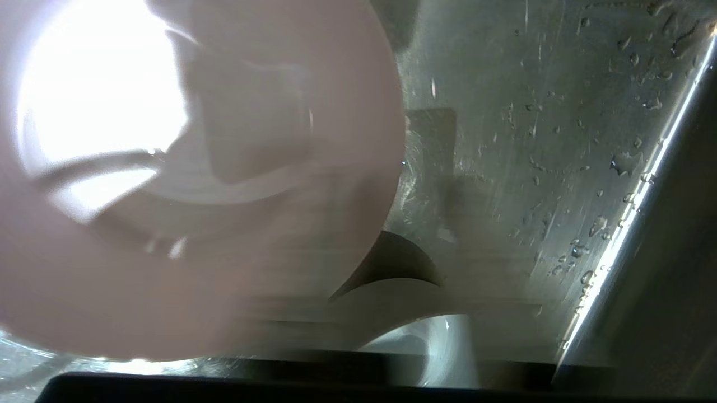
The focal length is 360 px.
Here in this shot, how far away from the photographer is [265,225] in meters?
0.143

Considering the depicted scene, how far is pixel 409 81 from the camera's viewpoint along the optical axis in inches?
5.72

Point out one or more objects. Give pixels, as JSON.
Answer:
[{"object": "sink floor", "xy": [560, 140]}, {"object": "blue bowl", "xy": [442, 342]}, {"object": "pink bowl", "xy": [196, 168]}]

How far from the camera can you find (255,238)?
143 millimetres
